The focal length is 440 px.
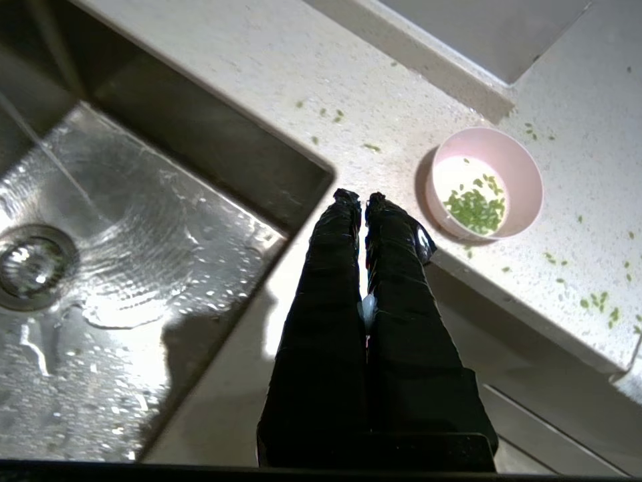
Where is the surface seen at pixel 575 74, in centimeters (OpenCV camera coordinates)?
(31.6, -20.7, 55.5)

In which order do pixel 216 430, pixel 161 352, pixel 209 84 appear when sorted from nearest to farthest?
pixel 216 430 < pixel 209 84 < pixel 161 352

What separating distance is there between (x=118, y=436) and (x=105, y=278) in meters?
0.204

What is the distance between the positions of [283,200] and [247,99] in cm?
15.1

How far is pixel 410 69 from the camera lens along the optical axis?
1.718ft

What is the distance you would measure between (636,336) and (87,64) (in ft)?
2.374

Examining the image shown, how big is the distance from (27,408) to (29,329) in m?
0.095

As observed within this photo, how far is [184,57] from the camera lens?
0.470m

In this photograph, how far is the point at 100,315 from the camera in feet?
1.910

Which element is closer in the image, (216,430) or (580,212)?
(216,430)

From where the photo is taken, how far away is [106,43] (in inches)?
19.80

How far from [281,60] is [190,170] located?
0.769 feet

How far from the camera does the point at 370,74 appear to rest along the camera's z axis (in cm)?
51.2

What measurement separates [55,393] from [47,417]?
0.091ft

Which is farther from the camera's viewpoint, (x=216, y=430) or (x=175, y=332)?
(x=175, y=332)

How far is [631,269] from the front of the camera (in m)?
0.501

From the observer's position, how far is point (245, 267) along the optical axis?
25.09 inches

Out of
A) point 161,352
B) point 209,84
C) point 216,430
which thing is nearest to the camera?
point 216,430

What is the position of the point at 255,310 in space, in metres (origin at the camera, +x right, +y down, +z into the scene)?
(-0.059, 0.063, 0.400)

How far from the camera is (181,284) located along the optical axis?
61.4 cm

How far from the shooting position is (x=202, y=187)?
0.656m

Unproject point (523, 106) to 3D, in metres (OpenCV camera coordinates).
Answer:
(0.239, -0.159, 0.527)
